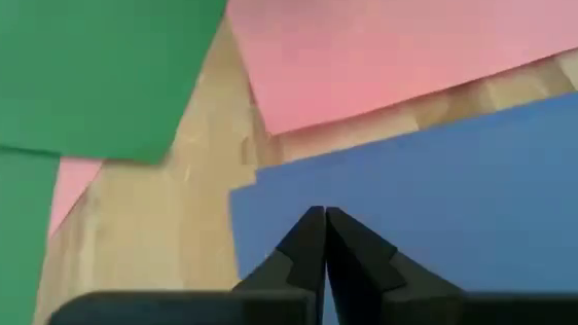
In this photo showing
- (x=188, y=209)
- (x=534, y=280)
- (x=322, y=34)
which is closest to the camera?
(x=534, y=280)

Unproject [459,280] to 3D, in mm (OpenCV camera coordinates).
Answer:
(72, 49, 137)

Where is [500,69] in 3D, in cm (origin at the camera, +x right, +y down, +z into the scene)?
(11.8, -5.2, 18.3)

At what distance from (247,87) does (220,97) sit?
0.055 feet

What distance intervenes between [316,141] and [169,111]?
91 mm

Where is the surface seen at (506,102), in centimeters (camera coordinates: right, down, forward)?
(11.5, -3.2, 17.3)

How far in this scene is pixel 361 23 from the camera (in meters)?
0.214

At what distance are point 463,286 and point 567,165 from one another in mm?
80

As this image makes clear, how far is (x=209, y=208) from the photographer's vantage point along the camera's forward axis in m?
0.168

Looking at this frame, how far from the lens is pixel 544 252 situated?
0.137 m

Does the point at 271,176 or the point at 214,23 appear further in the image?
the point at 214,23

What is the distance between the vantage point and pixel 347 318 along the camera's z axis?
78 mm

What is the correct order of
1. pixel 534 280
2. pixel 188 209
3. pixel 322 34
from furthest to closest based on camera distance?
pixel 322 34
pixel 188 209
pixel 534 280

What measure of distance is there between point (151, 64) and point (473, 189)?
0.673 ft

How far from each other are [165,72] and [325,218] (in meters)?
0.170

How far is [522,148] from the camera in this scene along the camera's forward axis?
0.160 metres

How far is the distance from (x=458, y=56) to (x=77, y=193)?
0.746 ft

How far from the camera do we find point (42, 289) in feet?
0.526

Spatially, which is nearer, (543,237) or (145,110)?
(543,237)

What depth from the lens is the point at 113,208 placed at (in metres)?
0.176

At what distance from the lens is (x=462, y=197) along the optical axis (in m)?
0.153

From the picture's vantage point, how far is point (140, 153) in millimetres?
190
